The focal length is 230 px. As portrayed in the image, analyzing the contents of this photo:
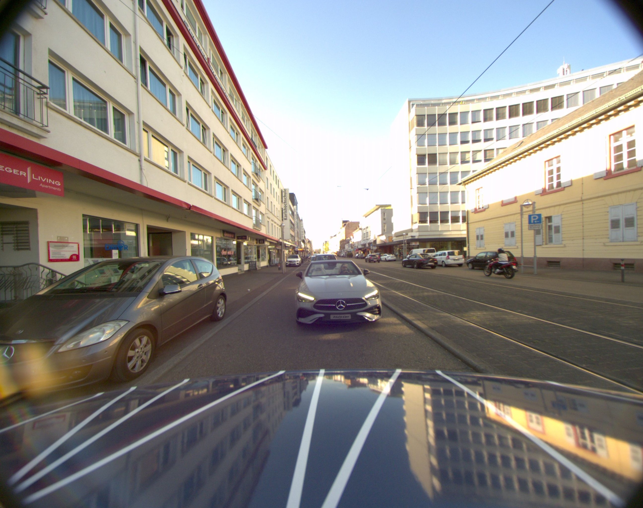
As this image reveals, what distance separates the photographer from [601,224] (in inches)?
517

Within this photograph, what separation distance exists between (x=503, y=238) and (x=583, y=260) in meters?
6.29

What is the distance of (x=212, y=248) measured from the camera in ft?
46.5

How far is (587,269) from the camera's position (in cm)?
1385

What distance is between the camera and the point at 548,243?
16.3 metres

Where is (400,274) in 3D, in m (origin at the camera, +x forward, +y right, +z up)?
(15.47, 5.31, -1.25)

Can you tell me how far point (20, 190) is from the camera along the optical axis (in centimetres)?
393

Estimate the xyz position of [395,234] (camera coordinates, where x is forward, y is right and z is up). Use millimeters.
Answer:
(47494, 15266, 4621)

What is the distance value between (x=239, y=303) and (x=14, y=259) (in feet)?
17.3

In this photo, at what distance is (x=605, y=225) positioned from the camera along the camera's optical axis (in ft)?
42.4

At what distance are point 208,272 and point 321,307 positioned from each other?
3024 millimetres

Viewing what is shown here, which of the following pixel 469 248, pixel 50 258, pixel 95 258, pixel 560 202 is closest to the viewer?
pixel 50 258

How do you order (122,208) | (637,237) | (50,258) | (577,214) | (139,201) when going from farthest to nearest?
(577,214), (637,237), (122,208), (139,201), (50,258)

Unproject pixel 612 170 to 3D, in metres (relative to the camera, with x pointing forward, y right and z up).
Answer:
(12.69, 16.29, 4.81)

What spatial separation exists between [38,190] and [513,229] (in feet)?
85.3

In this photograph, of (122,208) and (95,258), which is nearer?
(122,208)

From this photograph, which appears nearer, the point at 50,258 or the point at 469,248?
the point at 50,258

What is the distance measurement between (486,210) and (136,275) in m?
26.7

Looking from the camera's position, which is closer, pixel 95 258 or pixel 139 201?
pixel 139 201

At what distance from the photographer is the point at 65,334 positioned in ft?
8.33

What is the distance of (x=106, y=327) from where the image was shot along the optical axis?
2.74 metres

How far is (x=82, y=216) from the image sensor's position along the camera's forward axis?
20.6 ft

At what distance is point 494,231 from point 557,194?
5.95 m
